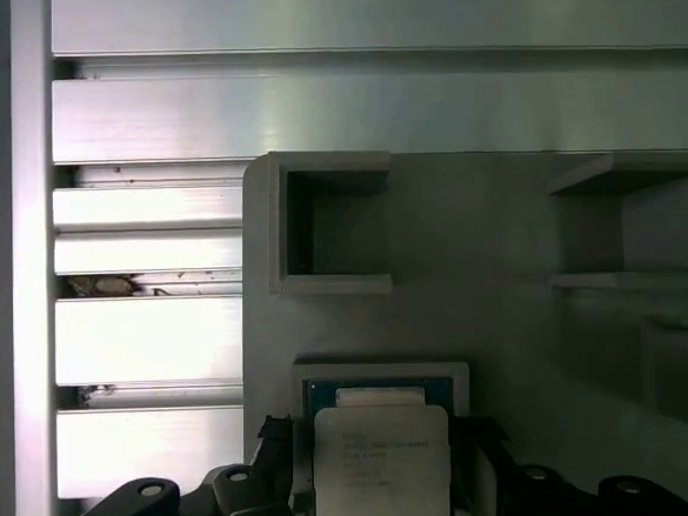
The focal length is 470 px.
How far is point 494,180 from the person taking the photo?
16.4 centimetres

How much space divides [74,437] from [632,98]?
23.9cm

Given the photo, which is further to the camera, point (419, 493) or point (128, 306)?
point (128, 306)

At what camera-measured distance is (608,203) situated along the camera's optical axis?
0.535 feet

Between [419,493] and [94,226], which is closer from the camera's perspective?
[419,493]

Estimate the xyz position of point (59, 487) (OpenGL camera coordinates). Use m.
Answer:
(-0.102, -0.082, -0.166)

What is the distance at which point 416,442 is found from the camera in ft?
0.479

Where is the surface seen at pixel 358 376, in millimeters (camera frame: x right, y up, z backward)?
(5, -38, -150)

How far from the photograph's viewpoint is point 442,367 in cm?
15.0

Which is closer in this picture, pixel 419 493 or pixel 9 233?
pixel 419 493

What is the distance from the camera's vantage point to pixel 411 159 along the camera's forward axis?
16.5cm

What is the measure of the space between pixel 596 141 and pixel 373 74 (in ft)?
0.285

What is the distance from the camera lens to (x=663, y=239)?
0.142 metres

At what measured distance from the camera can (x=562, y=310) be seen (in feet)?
0.534

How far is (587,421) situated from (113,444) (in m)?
0.169

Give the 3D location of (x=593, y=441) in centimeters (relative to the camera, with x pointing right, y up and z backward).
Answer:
(8.9, -6.5, -16.3)

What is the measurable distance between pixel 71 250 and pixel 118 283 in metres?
0.020

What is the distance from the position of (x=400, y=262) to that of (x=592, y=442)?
9.4 cm

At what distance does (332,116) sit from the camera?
169 millimetres

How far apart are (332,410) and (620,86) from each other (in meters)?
0.157

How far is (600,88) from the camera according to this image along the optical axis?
170 mm
